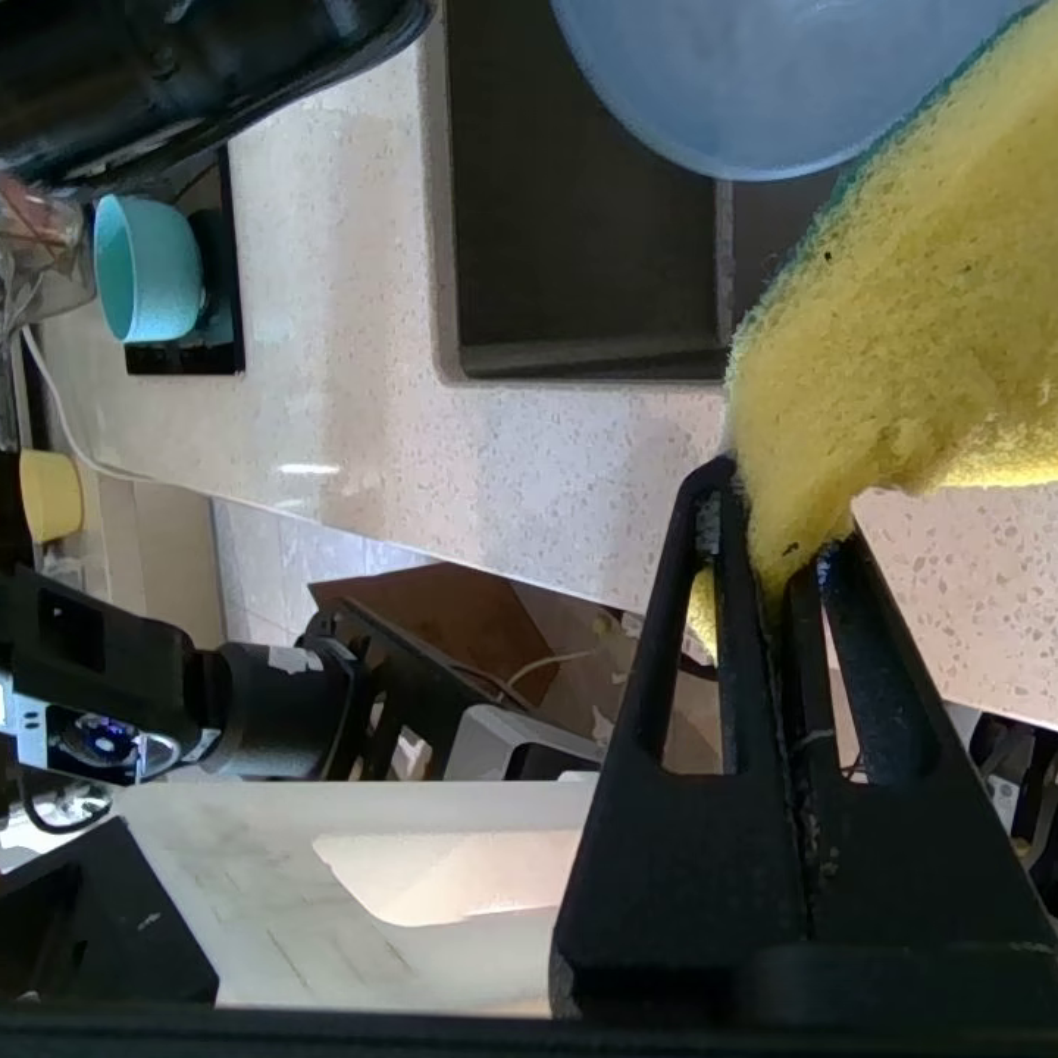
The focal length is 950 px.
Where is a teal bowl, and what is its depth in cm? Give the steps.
Pixel: (146, 259)
Edges: (96, 273), (200, 261)
Span in pixels = sqrt((200 - 96)**2 + (273 - 261)**2) = 105 px
Actual span ~ 8.5 cm
Depth = focal length * actual span / span in pixels = 950 * 8.5 / 105 = 76.9 cm
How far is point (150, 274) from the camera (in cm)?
73.1
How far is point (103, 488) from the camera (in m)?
1.154
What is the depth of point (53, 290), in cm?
105.5
